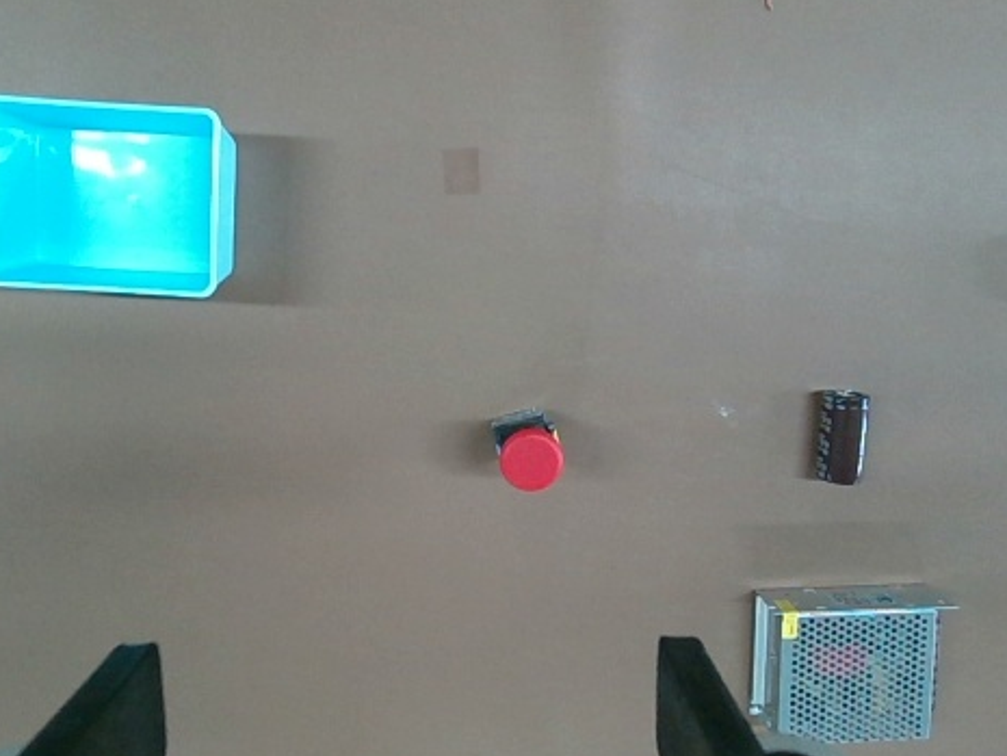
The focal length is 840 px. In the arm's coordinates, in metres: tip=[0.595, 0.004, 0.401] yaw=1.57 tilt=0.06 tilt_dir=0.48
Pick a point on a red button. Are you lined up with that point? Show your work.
Red button: at (531, 460)
Where the gripper would land: (436, 350)
Gap right in the picture: about 0.057 m
Gap up in the picture: about -0.057 m
Picture right, in the arm's axes = (cos(yaw), sin(yaw)) = (cos(1.57), sin(1.57)) = (0.001, 1.000)
Picture up, in the arm's axes = (-sin(yaw), cos(yaw)) = (-1.000, 0.001)
Move = gap right * picture right + gap up * picture up = 0.057 * (0.001, 1.000) + (-0.057) * (-1.000, 0.001) = (0.057, 0.057) m
New position = tip + move = (0.595, 0.004) + (0.057, 0.057) = (0.652, 0.061) m
Distance to move = sqrt(0.057^2 + 0.057^2) = 0.081 m
Lined up (within 0.02 m)? 0.081 >= 0.02, so no
